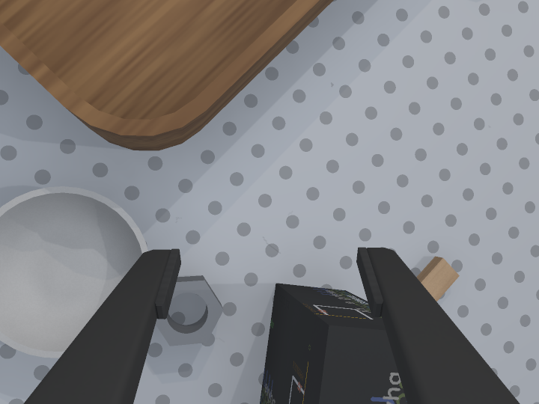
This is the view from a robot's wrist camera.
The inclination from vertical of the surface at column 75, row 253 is 90 deg.
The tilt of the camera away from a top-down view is 11 deg.
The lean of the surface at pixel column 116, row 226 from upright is 38 deg.
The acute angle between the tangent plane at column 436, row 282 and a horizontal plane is 0 deg.
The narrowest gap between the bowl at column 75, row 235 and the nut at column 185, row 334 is 0.8 cm.
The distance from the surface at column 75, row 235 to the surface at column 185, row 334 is 7.6 cm.
